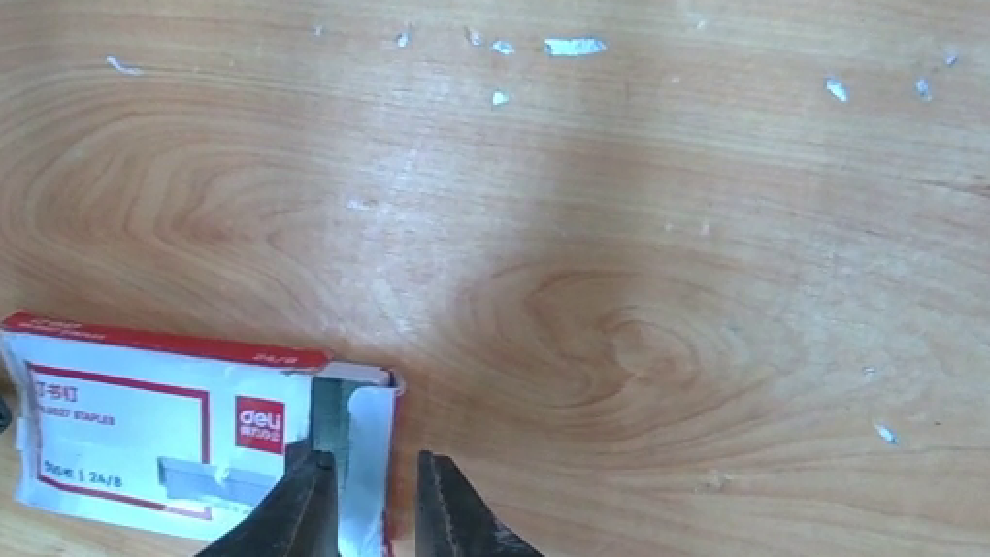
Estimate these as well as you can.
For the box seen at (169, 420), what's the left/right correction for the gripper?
left by 1.4 inches

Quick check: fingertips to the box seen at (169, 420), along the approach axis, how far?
about 0.6 inches

